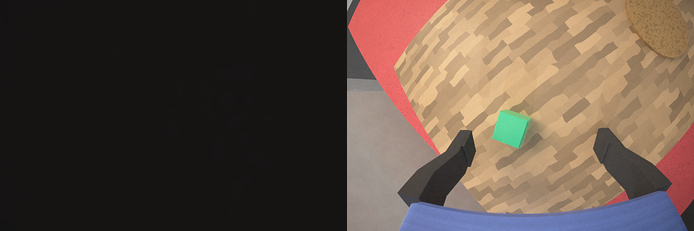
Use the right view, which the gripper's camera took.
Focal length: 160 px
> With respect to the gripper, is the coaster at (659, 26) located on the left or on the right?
right
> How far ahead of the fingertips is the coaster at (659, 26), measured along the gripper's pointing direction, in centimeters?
3.7 cm
